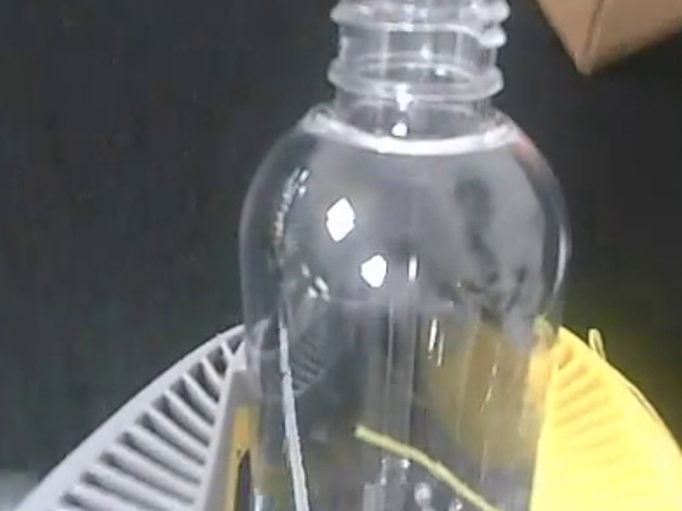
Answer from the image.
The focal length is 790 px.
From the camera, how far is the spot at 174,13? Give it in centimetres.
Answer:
~27.4cm
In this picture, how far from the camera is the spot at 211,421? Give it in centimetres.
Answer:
~10.8cm
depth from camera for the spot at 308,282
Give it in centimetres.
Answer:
~10.1cm
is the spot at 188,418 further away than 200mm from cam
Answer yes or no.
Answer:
No
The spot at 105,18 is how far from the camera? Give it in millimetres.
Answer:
~279mm
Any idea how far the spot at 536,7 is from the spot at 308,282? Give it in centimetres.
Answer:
~17.8cm
